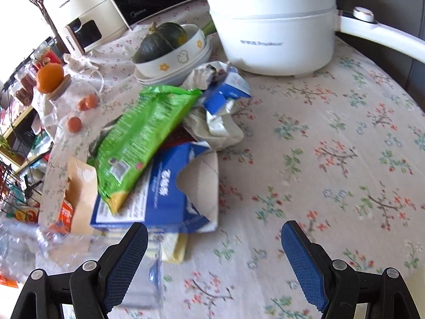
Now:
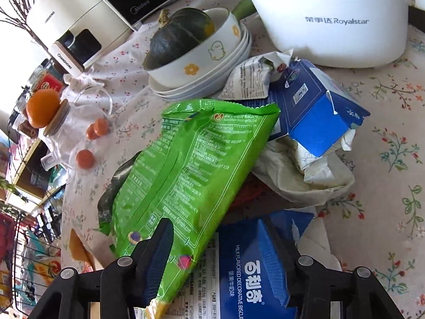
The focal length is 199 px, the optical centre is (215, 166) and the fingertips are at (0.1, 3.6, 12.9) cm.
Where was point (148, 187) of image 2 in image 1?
[124, 134]
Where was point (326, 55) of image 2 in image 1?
[254, 66]
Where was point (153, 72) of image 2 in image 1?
[139, 65]
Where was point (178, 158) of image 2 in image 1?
[144, 117]
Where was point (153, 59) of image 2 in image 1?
[140, 56]
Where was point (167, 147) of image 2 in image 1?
[140, 111]
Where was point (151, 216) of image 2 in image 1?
[124, 149]
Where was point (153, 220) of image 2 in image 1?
[125, 150]
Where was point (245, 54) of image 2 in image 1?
[203, 60]
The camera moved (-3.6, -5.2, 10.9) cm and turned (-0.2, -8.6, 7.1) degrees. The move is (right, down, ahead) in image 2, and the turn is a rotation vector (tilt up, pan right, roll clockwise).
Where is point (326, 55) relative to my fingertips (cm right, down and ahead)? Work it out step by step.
Same point in image 1: (254, 66)
Lens distortion: too large to triangulate
Depth by eye ≈ 17.2 cm
Right of the camera ≈ 12.5 cm
Down from the camera ≈ -12.4 cm
Offset = (right, down, depth) − fingertips = (12.5, -12.4, 17.2) − (0.1, 3.6, 12.9) = (12.4, -16.0, 4.3) cm
If I closed now, would that point be between the fingertips? no
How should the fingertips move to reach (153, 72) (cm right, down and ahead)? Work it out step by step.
Same point in image 1: (139, 65)
Lens distortion: too large to triangulate
Depth by eye ≈ 24.1 cm
Right of the camera ≈ -8.4 cm
Down from the camera ≈ -12.8 cm
Offset = (right, down, depth) − fingertips = (-8.4, -12.8, 24.1) − (0.1, 3.6, 12.9) = (-8.5, -16.4, 11.2) cm
If I closed now, would that point be between the fingertips? no
